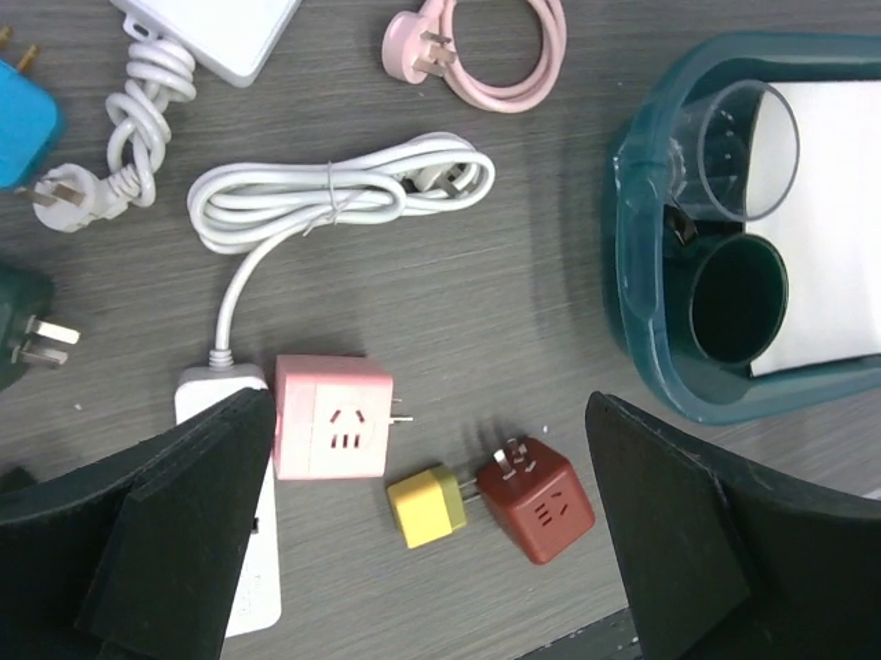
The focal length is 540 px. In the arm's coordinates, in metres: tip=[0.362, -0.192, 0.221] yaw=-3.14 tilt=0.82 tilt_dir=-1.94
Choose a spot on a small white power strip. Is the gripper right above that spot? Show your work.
Small white power strip: pixel (230, 35)
Going straight down, the gripper lands at: (313, 322)
Error right in the image ≈ -0.043 m
Error up in the image ≈ 0.152 m
Image right, in the arm's axes = (cos(yaw), sin(yaw)) = (cos(-3.14), sin(-3.14)) = (-1.000, -0.002)
Image up, in the arm's axes = (-sin(yaw), cos(yaw)) = (0.002, -1.000)
Move = error right × image right + error up × image up = -0.043 × (-1.000, -0.002) + 0.152 × (0.002, -1.000) = (0.043, -0.152) m
Target = tip + move = (0.362, -0.192) + (0.043, -0.152) = (0.405, -0.344) m
Distance to move = √(0.043² + (-0.152)²) = 0.158 m
Lined up (within 0.02 m)? 0.158 ≥ 0.02, so no
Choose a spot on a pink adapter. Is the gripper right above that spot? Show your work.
Pink adapter: pixel (335, 399)
Going straight down, the gripper lands at: (313, 322)
Error right in the image ≈ 0.002 m
Error up in the image ≈ -0.035 m
Image right, in the arm's axes = (cos(yaw), sin(yaw)) = (cos(-3.14), sin(-3.14)) = (-1.000, -0.002)
Image up, in the arm's axes = (-sin(yaw), cos(yaw)) = (0.002, -1.000)
Move = error right × image right + error up × image up = 0.002 × (-1.000, -0.002) + (-0.035) × (0.002, -1.000) = (-0.002, 0.035) m
Target = tip + move = (0.362, -0.192) + (-0.002, 0.035) = (0.360, -0.157) m
Distance to move = √((-0.002)² + 0.035²) = 0.035 m
Lined up (within 0.02 m)? 0.035 ≥ 0.02, so no
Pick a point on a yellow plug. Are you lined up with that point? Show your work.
Yellow plug: pixel (427, 501)
Going straight down, the gripper lands at: (313, 322)
Error right in the image ≈ 0.068 m
Error up in the image ≈ -0.118 m
Image right, in the arm's axes = (cos(yaw), sin(yaw)) = (cos(-3.14), sin(-3.14)) = (-1.000, -0.002)
Image up, in the arm's axes = (-sin(yaw), cos(yaw)) = (0.002, -1.000)
Move = error right × image right + error up × image up = 0.068 × (-1.000, -0.002) + (-0.118) × (0.002, -1.000) = (-0.068, 0.118) m
Target = tip + move = (0.362, -0.192) + (-0.068, 0.118) = (0.294, -0.074) m
Distance to move = √((-0.068)² + 0.118²) = 0.136 m
Lined up (within 0.02 m)? 0.136 ≥ 0.02, so no
